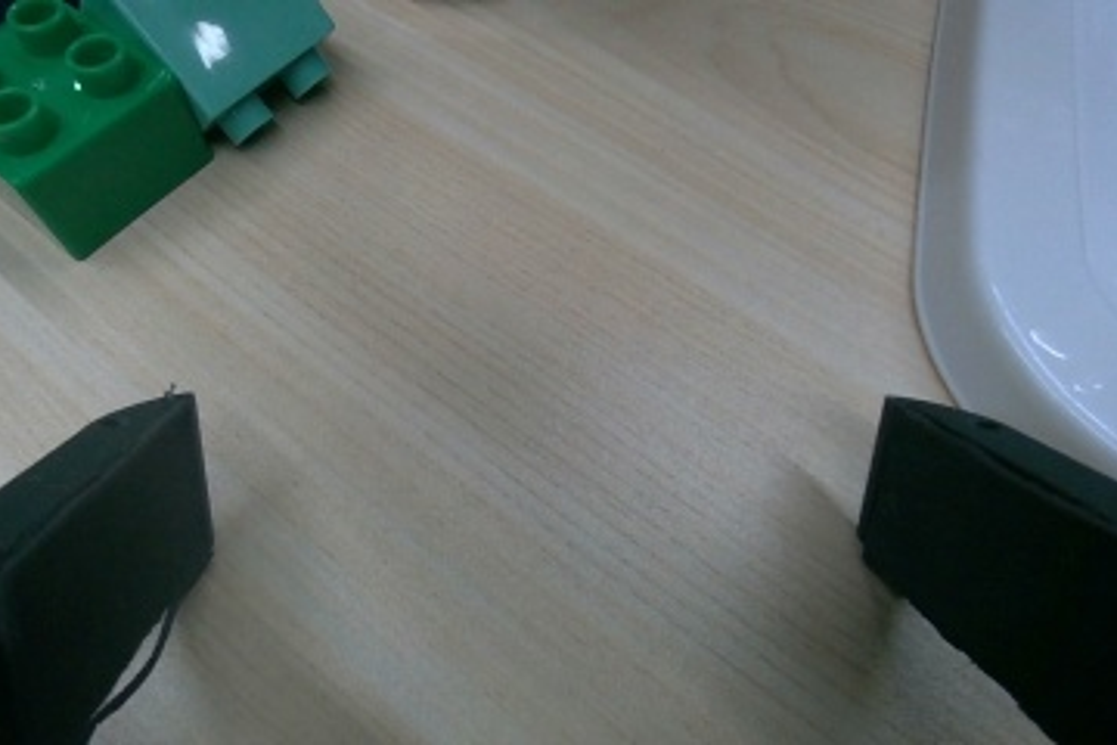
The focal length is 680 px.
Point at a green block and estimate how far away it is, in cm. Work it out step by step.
Location: (51, 100)
Edge pixels: (0, 180), (129, 41)
Size in pixels = sqrt((129 - 0)**2 + (180 - 41)**2) = 190 px
Actual size ~ 3.0 cm
Depth = focal length * actual size / size in pixels = 680 * 3.0 / 190 = 10.7 cm
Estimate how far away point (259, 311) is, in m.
0.11
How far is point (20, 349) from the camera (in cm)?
11.1
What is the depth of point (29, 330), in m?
0.11
